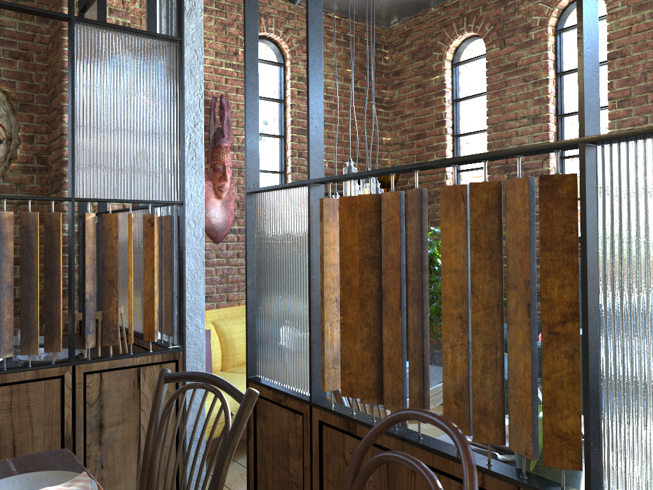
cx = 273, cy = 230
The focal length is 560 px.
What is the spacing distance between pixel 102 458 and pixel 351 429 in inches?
45.0

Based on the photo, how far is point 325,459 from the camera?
57.7 inches

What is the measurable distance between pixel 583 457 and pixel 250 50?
1414 mm

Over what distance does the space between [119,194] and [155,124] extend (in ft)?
1.06

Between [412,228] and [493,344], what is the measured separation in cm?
30

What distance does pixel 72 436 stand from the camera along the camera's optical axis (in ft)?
6.63

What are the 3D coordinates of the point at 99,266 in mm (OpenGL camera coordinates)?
(-955, -198, -3098)

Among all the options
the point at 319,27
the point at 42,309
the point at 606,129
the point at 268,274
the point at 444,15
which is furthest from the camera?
the point at 444,15

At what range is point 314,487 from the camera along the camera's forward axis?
1497mm

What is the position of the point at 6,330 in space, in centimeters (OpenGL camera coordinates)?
(-91, -34, -192)

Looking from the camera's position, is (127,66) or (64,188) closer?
(127,66)

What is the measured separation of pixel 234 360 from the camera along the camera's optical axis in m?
3.95

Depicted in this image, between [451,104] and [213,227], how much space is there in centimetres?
237

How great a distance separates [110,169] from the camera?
2.13 m

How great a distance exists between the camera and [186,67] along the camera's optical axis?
2.59m

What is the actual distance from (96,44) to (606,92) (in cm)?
347

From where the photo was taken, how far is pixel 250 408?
1.34 meters

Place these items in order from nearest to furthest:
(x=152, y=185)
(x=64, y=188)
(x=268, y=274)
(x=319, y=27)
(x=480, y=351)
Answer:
(x=480, y=351) → (x=319, y=27) → (x=268, y=274) → (x=152, y=185) → (x=64, y=188)

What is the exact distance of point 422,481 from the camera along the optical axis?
120cm

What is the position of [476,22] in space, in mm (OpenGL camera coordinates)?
(1656, 1705, -4598)

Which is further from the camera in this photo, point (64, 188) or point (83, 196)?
point (64, 188)

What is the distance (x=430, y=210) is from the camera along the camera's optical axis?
499cm

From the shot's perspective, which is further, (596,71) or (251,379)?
(251,379)
